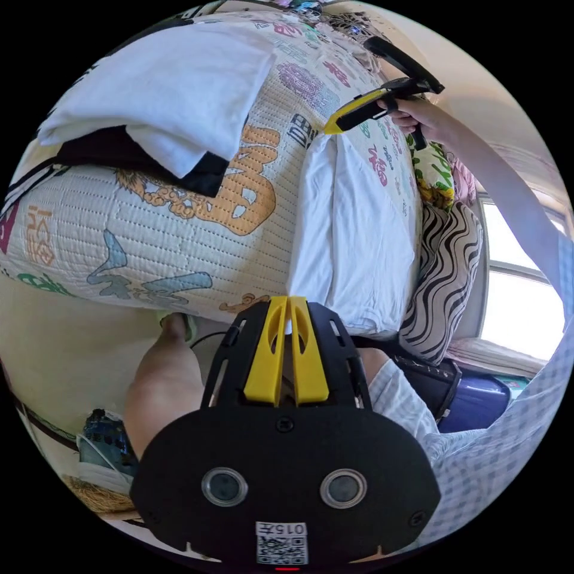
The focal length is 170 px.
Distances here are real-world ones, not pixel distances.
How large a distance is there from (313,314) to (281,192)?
167 mm

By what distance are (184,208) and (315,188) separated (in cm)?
17.1

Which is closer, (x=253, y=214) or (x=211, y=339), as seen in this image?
(x=253, y=214)

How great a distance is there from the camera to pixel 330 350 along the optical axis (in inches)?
3.09

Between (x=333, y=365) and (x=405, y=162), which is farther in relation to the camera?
(x=405, y=162)

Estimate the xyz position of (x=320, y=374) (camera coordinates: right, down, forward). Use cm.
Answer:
(1.4, 3.5, 6.8)

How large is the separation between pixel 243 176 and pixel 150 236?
11.7cm

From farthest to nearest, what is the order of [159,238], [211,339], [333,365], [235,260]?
1. [211,339]
2. [235,260]
3. [159,238]
4. [333,365]

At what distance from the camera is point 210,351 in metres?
0.66

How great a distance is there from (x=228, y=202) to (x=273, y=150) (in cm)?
10.1

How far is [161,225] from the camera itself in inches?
4.46

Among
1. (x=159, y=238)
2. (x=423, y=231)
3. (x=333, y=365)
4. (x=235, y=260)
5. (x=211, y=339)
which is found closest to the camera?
(x=333, y=365)

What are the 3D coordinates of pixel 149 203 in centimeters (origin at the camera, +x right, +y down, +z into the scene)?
(-11.9, -7.6, 10.0)

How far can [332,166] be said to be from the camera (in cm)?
22.6

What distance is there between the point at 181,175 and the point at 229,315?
0.526ft

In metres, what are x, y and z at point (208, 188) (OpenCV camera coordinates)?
(-0.077, -0.101, 0.131)

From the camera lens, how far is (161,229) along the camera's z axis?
0.374 feet

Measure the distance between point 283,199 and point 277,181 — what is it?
0.99 inches

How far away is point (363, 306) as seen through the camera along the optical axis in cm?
34.6

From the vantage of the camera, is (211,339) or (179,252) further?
(211,339)

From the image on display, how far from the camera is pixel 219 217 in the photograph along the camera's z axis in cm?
14.7

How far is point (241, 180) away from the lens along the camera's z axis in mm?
158

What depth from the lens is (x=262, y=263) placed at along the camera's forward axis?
0.19 meters
